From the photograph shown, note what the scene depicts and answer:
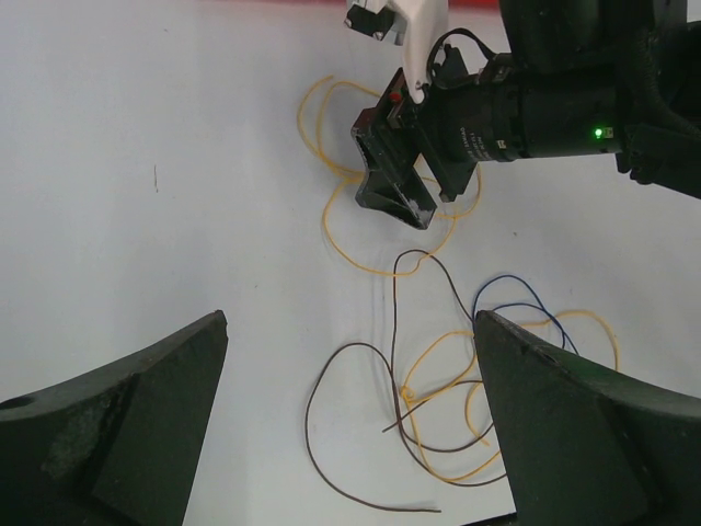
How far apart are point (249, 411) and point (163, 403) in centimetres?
25.0

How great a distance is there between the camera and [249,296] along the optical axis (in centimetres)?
35.1

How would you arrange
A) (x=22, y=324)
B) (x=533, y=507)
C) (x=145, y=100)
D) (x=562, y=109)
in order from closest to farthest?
1. (x=533, y=507)
2. (x=562, y=109)
3. (x=22, y=324)
4. (x=145, y=100)

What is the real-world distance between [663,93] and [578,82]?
3.6cm

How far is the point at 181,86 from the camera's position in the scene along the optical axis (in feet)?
1.232

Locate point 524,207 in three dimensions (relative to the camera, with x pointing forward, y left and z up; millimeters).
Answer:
(434, -173, 60)

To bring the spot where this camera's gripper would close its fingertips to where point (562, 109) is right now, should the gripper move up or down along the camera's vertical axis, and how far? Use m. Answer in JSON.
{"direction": "up", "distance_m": 0.099}

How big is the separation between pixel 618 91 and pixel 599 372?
0.551 feet

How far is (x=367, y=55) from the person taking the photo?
0.429m

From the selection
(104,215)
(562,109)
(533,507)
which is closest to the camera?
(533,507)

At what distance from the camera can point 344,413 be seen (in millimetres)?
350

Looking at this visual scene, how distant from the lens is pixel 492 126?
0.809ft

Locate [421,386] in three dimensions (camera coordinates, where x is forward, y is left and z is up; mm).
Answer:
(370, -58, -104)

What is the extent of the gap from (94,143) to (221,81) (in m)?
0.120

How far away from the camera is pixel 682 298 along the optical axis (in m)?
0.458

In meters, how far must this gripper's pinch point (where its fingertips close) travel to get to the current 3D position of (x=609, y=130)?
0.165

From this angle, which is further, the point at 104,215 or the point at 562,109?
the point at 104,215

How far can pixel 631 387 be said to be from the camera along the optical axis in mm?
80

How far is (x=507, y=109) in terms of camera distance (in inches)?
9.34

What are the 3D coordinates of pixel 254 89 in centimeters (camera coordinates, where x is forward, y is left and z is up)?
(39.2, 9.2, 16.3)

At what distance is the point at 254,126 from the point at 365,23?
17.3 centimetres

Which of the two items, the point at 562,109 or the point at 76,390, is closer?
the point at 76,390

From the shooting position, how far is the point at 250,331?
0.345 m

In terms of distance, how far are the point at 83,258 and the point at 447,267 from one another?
0.998 feet

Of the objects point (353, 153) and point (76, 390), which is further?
point (353, 153)

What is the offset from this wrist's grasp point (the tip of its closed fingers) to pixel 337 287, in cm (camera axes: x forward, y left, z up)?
(22.1, 1.2, -0.1)

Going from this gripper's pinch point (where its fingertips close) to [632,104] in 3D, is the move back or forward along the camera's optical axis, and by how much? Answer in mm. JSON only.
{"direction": "forward", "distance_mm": 47}
